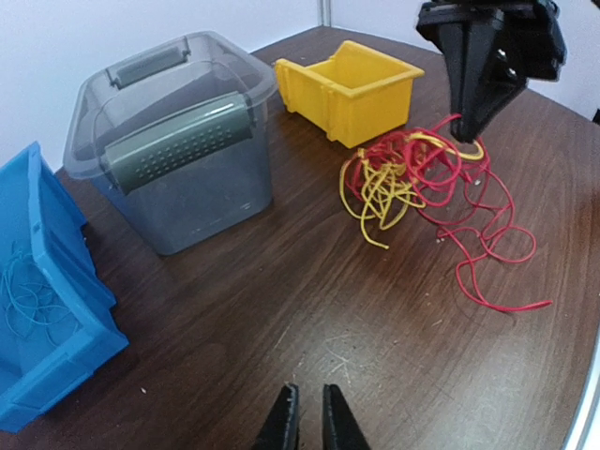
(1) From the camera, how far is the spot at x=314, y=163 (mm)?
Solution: 345
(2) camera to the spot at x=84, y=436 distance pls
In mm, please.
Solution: 176
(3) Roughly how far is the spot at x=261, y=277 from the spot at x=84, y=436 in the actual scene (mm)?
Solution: 210
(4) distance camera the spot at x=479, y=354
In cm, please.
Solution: 20.4
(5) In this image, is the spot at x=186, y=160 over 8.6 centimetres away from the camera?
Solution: Yes
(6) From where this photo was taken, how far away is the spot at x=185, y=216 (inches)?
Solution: 9.8
